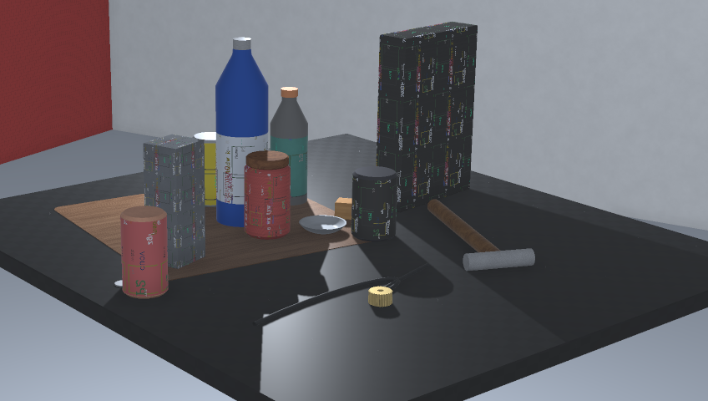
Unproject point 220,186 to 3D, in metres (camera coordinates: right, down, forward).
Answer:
(-0.223, -0.023, 2.275)

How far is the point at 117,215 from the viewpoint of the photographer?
232.3 centimetres

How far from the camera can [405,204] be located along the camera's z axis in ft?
7.834

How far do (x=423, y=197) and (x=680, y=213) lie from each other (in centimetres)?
320.7

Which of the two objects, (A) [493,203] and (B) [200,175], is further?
(A) [493,203]

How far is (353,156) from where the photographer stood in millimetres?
2741

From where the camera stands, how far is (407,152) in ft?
7.744

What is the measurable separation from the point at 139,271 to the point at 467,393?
1.714 feet

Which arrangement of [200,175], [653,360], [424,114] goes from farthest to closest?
[653,360] → [424,114] → [200,175]

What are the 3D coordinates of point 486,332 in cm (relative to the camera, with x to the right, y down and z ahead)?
(18.1, 18.1, 185.7)

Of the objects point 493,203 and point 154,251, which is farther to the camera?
point 493,203

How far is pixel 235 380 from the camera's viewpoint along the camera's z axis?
1.692 m

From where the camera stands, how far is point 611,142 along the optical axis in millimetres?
5478

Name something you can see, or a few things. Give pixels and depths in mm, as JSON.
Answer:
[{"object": "bottle", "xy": [238, 128], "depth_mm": 2230}]

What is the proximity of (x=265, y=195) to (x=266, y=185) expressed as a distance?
0.056 ft

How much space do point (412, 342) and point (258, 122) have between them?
0.576 meters

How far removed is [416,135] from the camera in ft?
7.779

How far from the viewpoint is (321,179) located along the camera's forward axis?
2.576m
